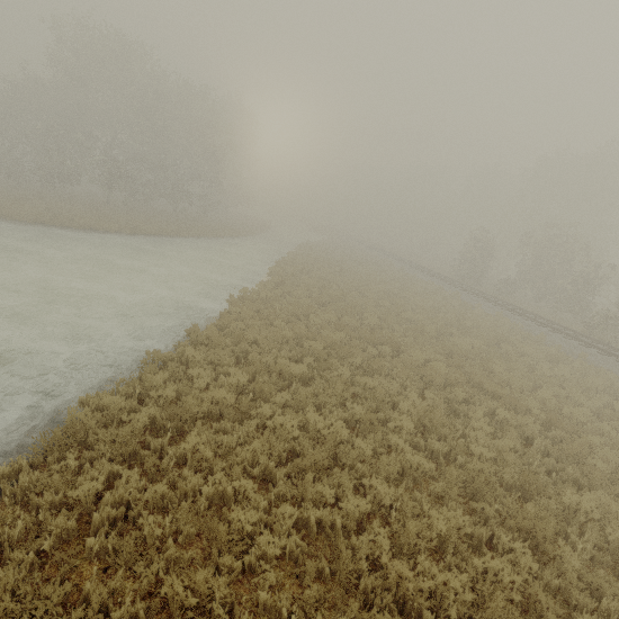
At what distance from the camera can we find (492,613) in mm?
4817

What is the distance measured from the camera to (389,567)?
4.98 m

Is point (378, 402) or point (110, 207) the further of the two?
point (110, 207)

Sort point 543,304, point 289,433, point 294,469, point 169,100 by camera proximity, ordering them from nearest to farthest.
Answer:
point 294,469 < point 289,433 < point 543,304 < point 169,100

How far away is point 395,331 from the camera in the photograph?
54.3 ft

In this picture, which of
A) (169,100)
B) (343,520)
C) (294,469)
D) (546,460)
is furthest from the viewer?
(169,100)

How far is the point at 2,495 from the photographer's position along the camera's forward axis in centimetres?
502

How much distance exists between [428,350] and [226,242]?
2376 centimetres

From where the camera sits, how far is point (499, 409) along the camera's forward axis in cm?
1034

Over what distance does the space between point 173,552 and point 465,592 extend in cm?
411

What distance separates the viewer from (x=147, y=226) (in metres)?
29.5

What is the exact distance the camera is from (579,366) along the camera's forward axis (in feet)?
53.8

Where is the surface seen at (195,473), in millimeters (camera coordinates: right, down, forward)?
(-2028, 2884, 6473)

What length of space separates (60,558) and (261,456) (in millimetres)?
3114

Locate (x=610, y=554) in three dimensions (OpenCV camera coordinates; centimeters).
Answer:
(535, 433, 677)

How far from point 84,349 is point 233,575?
792 cm

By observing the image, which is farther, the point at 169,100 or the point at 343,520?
the point at 169,100

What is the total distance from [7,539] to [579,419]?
534 inches

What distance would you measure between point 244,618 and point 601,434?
11269mm

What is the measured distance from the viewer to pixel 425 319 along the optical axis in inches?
729
